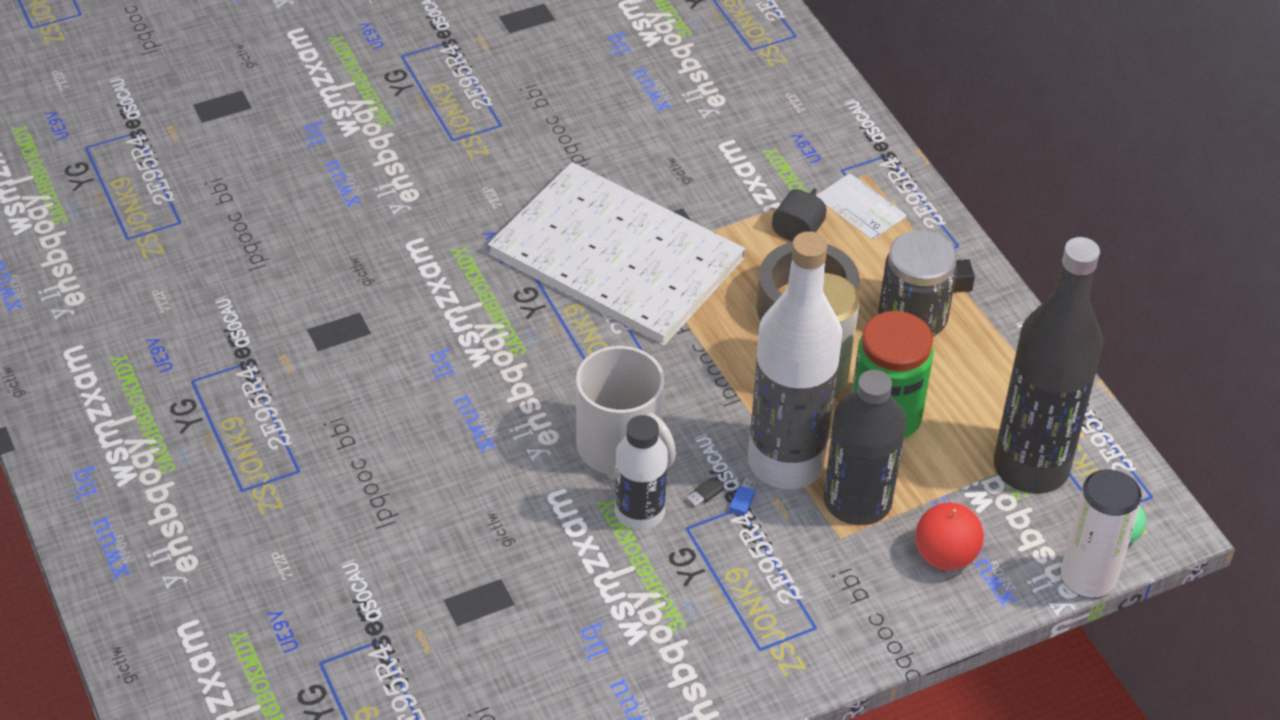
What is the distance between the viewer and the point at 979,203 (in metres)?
3.18

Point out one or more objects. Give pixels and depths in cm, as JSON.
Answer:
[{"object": "bottle", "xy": [864, 452], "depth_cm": 214.1}, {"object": "jar", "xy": [899, 359], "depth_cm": 220.4}]

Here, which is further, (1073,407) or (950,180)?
(950,180)

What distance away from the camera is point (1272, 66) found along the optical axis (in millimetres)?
2459

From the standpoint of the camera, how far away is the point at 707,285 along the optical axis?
94.75 inches

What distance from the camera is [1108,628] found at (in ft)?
10.59

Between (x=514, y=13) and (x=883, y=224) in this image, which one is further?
(x=514, y=13)

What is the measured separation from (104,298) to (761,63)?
0.79 metres

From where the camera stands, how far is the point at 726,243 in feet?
8.03

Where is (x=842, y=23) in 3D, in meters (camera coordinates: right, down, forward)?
(0.296, -0.492, 3.404)

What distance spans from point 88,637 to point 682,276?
2.318 ft

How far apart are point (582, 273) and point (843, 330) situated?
0.31 m

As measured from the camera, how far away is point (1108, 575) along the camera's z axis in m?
2.15

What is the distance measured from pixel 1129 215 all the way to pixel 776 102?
50.1cm

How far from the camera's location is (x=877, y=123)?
102.21 inches

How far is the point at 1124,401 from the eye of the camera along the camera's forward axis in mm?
2983

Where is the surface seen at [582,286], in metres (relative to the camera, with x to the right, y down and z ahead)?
(-0.059, -0.076, 2.402)
